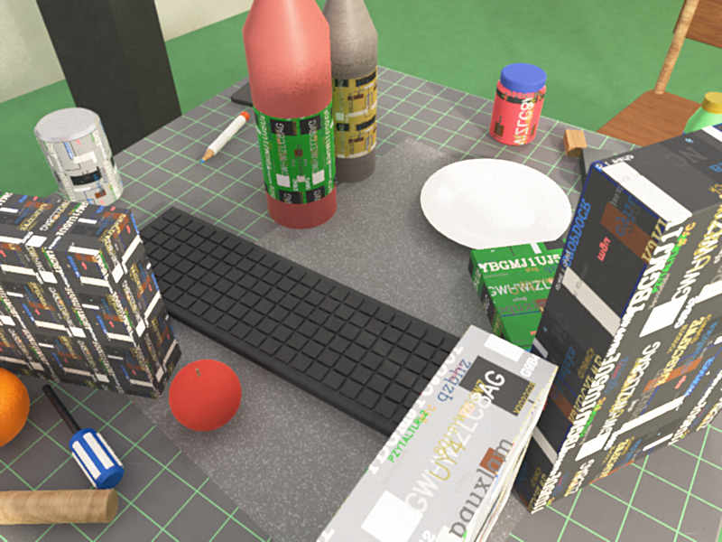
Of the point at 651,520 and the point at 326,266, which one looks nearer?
the point at 651,520

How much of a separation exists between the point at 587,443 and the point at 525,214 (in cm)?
38.1

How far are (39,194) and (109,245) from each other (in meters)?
1.933

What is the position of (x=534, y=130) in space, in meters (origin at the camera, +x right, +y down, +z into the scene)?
(0.249, -0.201, 0.861)

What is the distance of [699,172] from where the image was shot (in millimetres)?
296

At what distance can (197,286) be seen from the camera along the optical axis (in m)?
0.652

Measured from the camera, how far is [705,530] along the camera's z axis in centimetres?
48.4

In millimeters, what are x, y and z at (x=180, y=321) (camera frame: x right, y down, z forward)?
(-191, 53, 635)

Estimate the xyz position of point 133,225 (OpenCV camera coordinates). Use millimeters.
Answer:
(-183, -37, 482)

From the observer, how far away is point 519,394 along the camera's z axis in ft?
1.158

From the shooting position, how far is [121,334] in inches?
19.82

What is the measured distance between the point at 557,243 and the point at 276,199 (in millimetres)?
331

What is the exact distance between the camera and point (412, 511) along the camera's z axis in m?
0.304

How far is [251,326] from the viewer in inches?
24.27

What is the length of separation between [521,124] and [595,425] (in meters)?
0.531

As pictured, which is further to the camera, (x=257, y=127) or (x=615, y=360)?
(x=257, y=127)

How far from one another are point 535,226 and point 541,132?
0.228 meters

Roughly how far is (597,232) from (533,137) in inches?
23.58

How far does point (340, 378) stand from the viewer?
1.863 ft

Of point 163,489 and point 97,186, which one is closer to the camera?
point 163,489

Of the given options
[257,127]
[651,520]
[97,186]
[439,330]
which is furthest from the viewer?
[97,186]

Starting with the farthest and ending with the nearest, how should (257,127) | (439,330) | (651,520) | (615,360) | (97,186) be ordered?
(97,186) → (257,127) → (439,330) → (651,520) → (615,360)

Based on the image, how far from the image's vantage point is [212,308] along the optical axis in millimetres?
630
